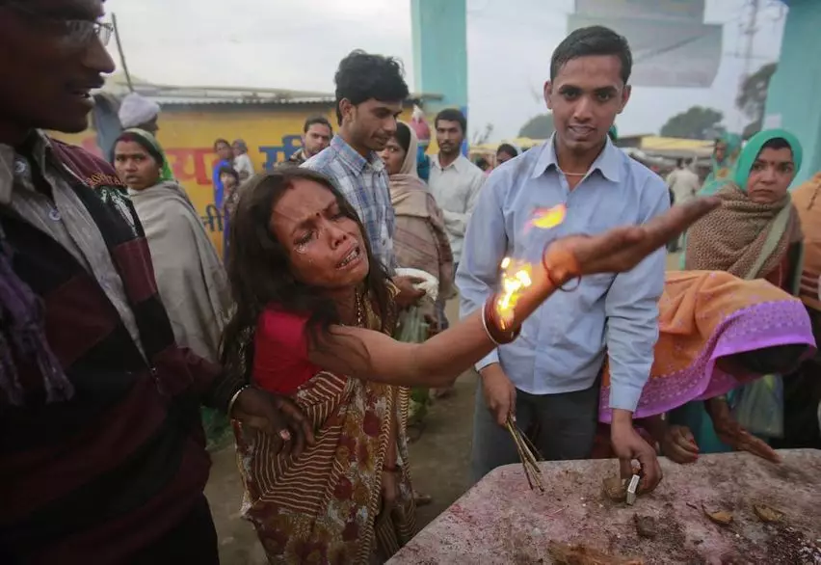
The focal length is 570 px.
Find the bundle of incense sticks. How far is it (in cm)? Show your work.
Position in the image: (526, 455)
Edges: (511, 417), (542, 492)
Apparent span = sqrt((542 - 511)^2 + (492 - 417)^2) = 81 px
Actual span: about 15.2 cm
Depth = focal length * actual span / apparent span = 570 * 15.2 / 81 = 107.0 cm
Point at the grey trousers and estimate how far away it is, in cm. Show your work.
Position in the image: (542, 415)
Edges: (472, 446), (597, 413)
Apparent span = sqrt((597 - 472)^2 + (446 - 413)^2) = 129 px
Actual span: about 28.6 cm
Depth = focal length * actual span / apparent span = 570 * 28.6 / 129 = 126.4 cm
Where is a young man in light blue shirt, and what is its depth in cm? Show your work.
Position in the image: (599, 300)
Edges: (557, 458), (588, 30)
Apparent span = sqrt((588 - 557)^2 + (458 - 30)^2) = 429 px
Actual span: about 86.7 cm
Depth = focal length * actual span / apparent span = 570 * 86.7 / 429 = 115.2 cm
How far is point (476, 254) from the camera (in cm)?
121.5
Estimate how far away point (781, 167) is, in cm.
164.8
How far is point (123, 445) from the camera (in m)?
0.73
